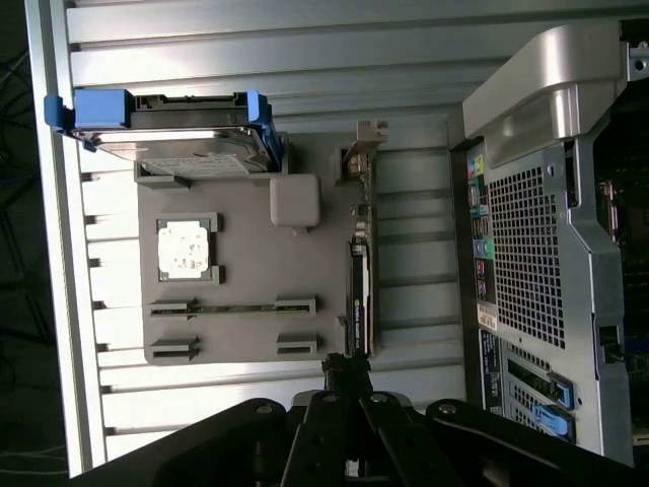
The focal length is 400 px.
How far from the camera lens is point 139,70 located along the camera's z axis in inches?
14.51

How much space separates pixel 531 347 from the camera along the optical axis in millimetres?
271

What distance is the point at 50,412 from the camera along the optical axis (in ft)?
4.000

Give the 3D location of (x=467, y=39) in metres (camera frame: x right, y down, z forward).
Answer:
(0.136, -0.196, 0.371)

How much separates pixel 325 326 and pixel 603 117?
0.258 meters

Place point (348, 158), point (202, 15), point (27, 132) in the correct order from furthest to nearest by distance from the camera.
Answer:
point (27, 132) > point (202, 15) > point (348, 158)

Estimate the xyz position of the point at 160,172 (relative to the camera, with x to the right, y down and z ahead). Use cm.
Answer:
(-13.0, -6.0, 31.8)

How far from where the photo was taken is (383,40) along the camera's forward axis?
37.0 cm

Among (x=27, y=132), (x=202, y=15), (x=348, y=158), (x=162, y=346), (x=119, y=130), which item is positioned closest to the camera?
(x=119, y=130)

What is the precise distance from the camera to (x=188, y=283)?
352 mm

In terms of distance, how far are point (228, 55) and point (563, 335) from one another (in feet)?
1.160

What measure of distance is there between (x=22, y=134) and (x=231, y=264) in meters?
1.203

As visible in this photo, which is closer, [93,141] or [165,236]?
[93,141]

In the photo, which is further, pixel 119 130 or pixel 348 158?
pixel 348 158

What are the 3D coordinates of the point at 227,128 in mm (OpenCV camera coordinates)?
(-52, -66, 218)

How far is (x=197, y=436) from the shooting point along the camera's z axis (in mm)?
88

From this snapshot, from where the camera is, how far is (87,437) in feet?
1.239

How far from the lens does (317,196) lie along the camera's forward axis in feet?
0.746

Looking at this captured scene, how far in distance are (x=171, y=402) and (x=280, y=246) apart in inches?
7.15

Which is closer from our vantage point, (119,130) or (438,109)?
(119,130)

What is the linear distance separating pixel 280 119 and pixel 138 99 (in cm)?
17.2

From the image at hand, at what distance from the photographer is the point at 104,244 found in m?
0.372

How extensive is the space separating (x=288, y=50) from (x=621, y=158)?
31.7 cm
